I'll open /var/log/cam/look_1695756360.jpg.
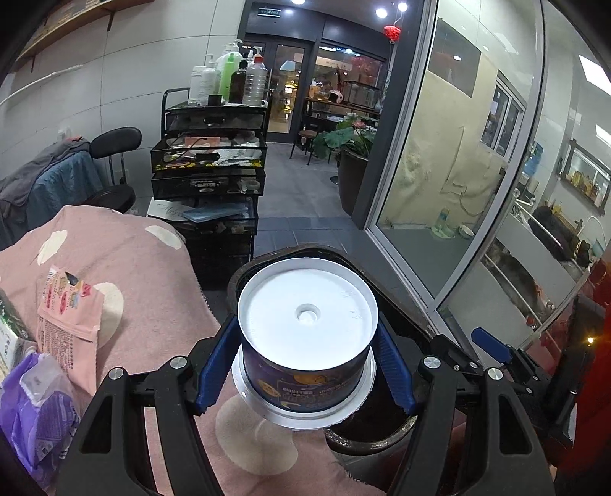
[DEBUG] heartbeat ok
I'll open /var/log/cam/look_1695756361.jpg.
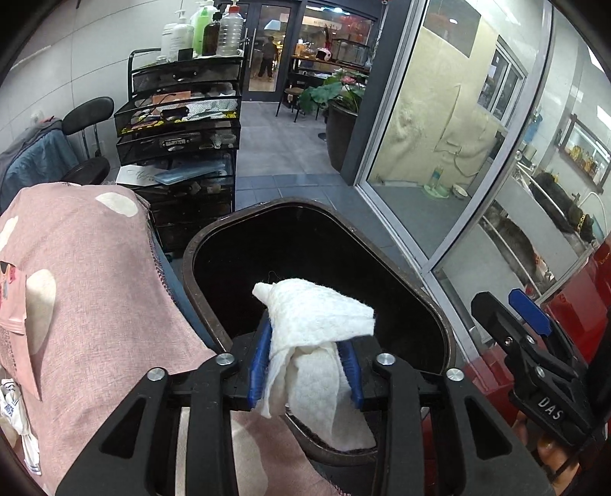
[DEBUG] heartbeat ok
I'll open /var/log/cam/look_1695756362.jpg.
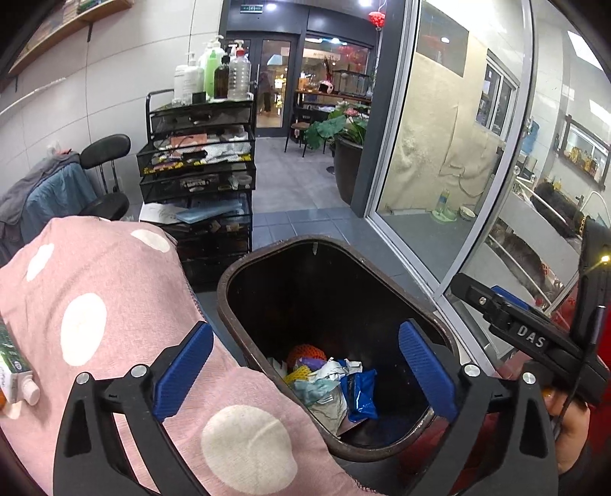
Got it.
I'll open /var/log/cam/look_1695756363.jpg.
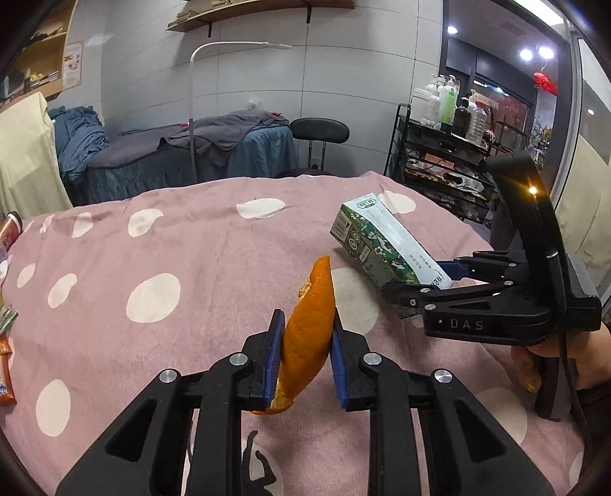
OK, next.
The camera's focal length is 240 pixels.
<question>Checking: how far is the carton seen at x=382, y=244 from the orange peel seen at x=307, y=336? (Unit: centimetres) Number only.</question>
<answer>12.8</answer>
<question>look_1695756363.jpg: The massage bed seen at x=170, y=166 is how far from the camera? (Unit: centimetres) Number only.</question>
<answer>78.0</answer>
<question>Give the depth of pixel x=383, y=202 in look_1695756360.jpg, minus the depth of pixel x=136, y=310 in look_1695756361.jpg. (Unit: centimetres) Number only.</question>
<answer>140.9</answer>
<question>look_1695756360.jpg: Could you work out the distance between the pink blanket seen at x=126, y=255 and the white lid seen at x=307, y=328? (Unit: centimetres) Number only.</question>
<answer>23.9</answer>
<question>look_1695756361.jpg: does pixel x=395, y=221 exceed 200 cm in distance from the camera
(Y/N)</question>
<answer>N</answer>
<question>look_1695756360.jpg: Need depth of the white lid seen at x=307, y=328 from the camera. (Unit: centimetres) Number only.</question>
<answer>9.5</answer>
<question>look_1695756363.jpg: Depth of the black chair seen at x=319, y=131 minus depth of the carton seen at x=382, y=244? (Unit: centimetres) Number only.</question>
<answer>91.8</answer>
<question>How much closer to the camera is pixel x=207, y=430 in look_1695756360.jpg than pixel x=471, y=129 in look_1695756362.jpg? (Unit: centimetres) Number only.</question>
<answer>128.2</answer>
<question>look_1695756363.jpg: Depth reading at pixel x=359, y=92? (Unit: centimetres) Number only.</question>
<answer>102.1</answer>
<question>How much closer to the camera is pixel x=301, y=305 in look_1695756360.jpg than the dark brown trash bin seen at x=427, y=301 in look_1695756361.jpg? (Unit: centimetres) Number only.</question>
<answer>13.9</answer>
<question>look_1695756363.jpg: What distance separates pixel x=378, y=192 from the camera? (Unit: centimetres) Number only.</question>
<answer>34.8</answer>
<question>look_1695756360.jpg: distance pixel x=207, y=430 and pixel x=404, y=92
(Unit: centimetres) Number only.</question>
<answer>160.7</answer>
